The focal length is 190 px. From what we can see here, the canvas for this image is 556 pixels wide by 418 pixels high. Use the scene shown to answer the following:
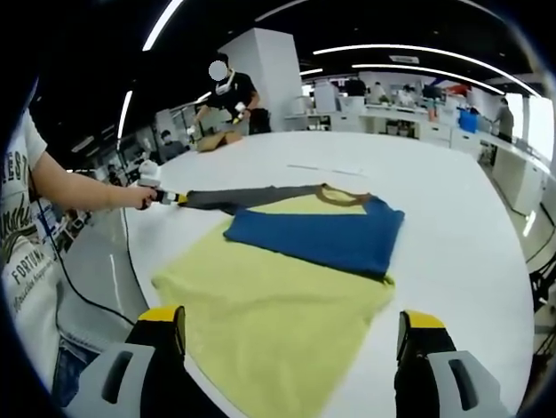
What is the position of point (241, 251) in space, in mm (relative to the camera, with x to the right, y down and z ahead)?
(-67, 75, 328)

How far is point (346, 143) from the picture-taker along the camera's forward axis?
80.1 cm

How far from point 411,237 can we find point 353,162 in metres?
0.386

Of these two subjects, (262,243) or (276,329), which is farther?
(262,243)

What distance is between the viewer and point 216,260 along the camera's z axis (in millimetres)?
318

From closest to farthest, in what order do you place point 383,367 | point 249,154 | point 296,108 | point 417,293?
point 383,367, point 417,293, point 249,154, point 296,108

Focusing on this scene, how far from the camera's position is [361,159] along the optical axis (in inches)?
23.62

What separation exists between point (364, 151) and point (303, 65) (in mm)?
5911

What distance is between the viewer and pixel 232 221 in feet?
1.303

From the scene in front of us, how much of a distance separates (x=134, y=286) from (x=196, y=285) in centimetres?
17.6

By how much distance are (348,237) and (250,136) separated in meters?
1.394

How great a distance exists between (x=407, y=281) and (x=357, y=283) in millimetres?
75

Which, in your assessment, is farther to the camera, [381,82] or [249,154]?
[381,82]

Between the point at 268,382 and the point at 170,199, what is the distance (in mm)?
519

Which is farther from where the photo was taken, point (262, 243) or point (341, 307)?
point (262, 243)

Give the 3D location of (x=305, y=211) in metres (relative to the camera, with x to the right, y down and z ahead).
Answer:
(0.058, 0.005, 0.389)

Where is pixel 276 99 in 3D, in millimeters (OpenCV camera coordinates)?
(-44, -1746, 2632)

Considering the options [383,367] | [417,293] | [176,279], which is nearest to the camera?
[383,367]

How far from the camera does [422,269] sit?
0.207m

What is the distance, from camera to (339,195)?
414 millimetres

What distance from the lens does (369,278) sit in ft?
0.733

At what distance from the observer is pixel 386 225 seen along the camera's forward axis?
29.0 cm

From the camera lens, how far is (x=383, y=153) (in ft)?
2.061
